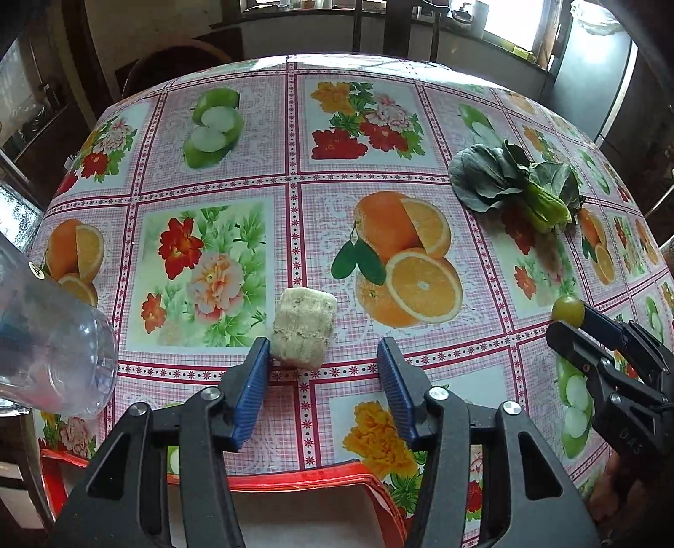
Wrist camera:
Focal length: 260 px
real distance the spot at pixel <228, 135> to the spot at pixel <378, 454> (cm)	20.4
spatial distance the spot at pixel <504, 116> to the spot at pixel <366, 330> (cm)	26.7
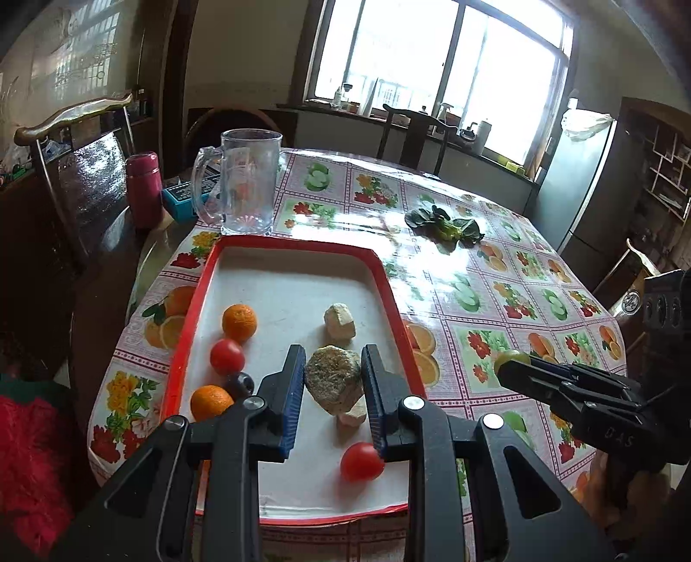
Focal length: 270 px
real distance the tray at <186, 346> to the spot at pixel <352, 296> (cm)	17.5
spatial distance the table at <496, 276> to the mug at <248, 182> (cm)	40.6
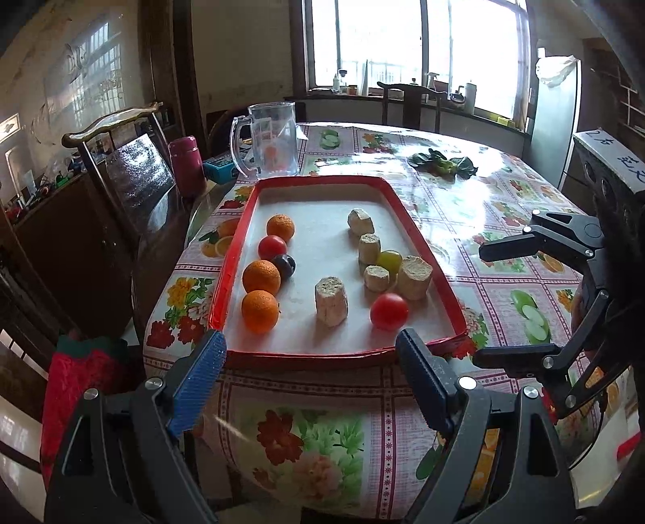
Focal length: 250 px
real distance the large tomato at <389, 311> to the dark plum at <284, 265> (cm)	9.8
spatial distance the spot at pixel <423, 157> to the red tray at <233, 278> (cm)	46.2
